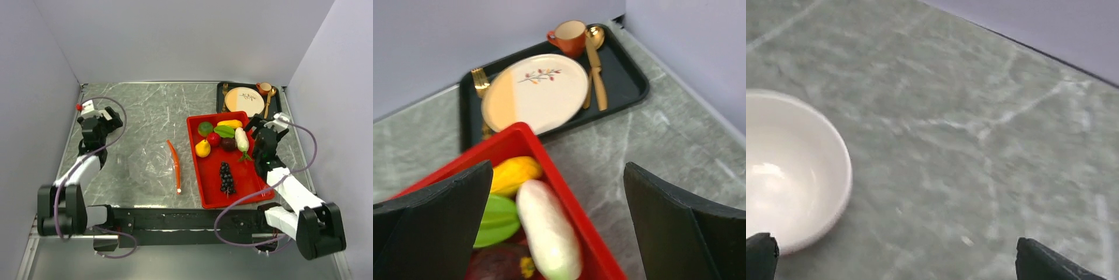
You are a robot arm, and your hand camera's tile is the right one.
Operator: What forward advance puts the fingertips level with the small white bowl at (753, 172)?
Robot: Approx. 128 millimeters.
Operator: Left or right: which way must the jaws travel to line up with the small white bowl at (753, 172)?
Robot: Left, judging by the image.
